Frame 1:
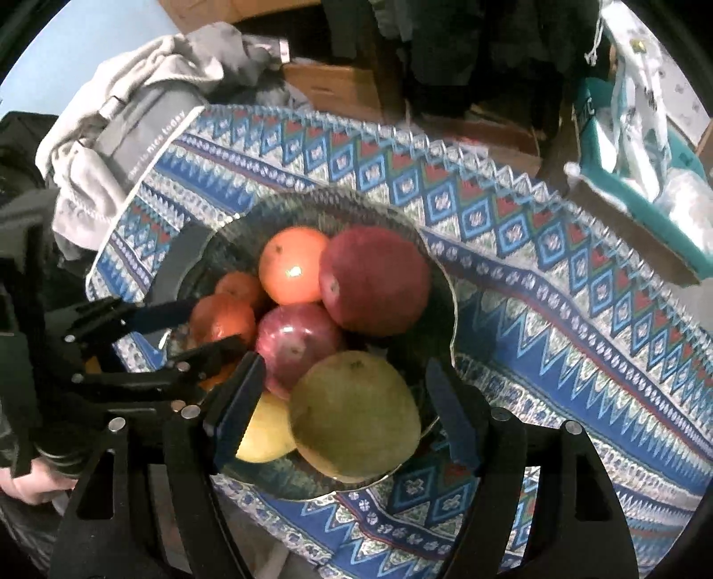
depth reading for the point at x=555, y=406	5.9 inches
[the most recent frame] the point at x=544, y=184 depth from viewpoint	7.4 inches
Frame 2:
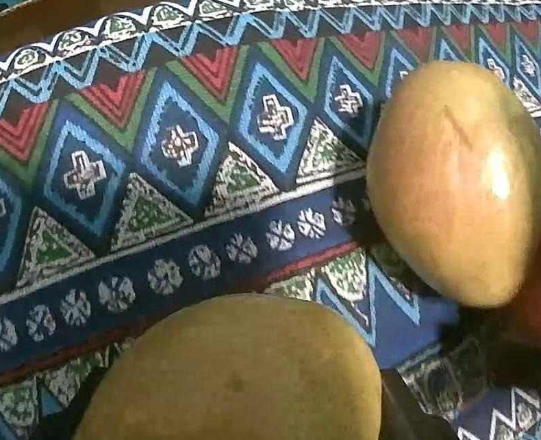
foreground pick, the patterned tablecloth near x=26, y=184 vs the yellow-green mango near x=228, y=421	the yellow-green mango
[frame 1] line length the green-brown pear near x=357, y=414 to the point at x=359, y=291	2.8 inches
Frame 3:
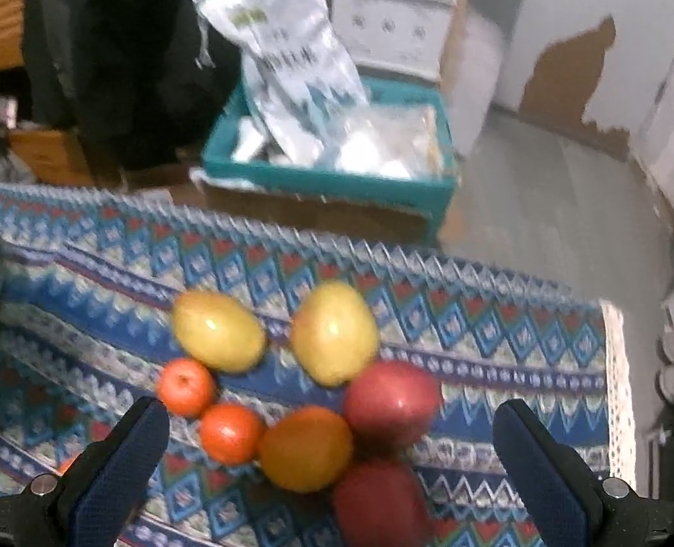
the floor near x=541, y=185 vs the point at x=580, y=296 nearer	the point at x=580, y=296
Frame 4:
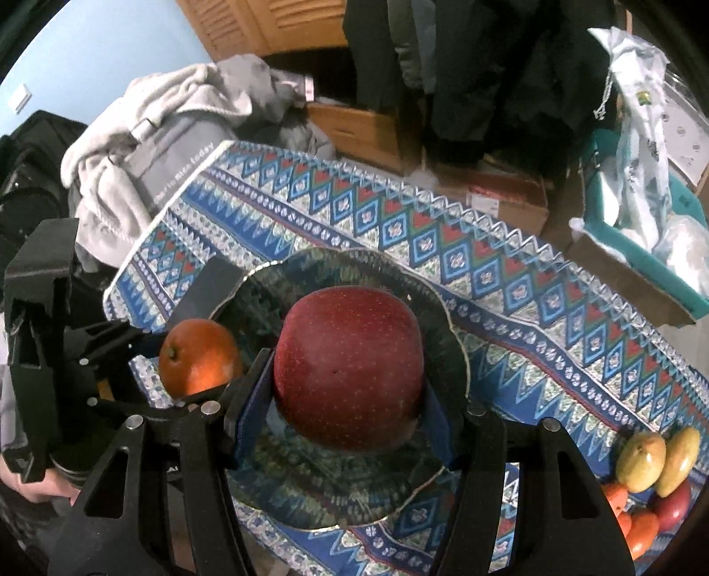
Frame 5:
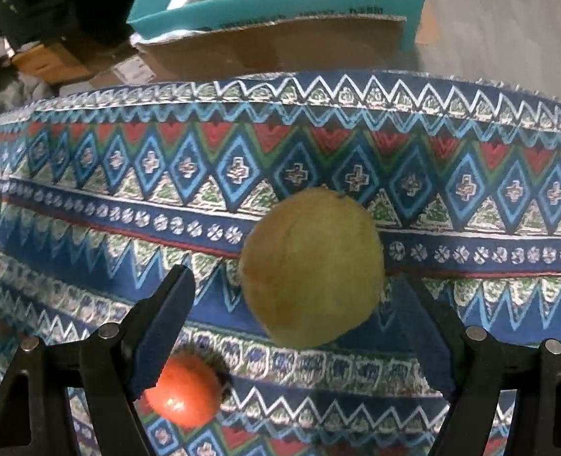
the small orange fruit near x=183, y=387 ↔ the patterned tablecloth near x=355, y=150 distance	6.7 inches
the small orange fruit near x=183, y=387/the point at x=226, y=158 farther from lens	the point at x=226, y=158
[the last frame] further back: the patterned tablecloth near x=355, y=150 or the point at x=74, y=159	the point at x=74, y=159
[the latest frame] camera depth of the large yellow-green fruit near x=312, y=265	4.7 inches
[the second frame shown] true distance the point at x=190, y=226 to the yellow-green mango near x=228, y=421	3.2 inches
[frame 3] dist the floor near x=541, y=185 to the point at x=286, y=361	45.5 inches
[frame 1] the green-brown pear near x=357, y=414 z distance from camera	4.2 inches
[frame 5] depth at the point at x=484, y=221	6.2 inches
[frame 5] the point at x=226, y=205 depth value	7.5 inches
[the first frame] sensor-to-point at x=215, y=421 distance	2.7 inches
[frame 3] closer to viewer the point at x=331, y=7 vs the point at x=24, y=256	the point at x=24, y=256
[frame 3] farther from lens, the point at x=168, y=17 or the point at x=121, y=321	the point at x=168, y=17
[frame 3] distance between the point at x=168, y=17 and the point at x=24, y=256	17.6 inches
